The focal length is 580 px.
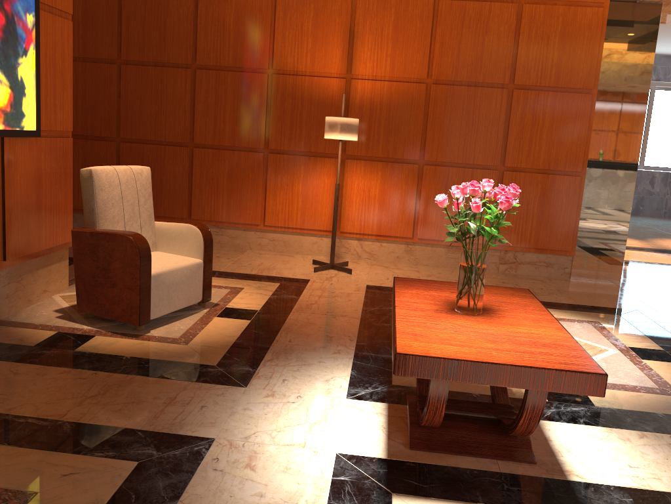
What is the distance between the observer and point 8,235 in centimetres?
355

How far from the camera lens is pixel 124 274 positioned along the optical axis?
3519 millimetres

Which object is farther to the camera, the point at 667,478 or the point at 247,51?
the point at 247,51

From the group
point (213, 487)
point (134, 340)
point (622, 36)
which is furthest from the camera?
point (622, 36)

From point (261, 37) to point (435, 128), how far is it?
6.50ft

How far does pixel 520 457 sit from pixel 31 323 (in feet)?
9.52

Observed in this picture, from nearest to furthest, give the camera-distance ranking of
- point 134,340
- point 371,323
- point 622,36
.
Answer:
point 134,340 → point 371,323 → point 622,36

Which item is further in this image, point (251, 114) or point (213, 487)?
point (251, 114)

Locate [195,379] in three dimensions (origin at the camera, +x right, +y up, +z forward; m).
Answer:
(-0.71, -0.76, 2.95)

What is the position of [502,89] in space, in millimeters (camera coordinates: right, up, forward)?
(1638, 1365, 5704)

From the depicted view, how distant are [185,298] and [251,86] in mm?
2801

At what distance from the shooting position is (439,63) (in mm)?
5724

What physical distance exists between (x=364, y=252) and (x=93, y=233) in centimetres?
313

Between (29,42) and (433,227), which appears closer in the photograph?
(29,42)

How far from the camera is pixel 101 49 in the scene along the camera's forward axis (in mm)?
6026

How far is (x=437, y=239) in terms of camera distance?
5982 millimetres

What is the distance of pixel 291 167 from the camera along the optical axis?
602cm

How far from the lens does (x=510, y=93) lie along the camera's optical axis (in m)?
5.72

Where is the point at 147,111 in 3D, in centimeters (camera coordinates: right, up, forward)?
(-197, 122, 608)

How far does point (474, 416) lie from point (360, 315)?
1.69 m

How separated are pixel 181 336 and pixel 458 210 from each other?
1.92 meters

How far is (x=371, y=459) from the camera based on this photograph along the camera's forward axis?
2.33 metres

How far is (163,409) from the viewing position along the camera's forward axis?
103 inches
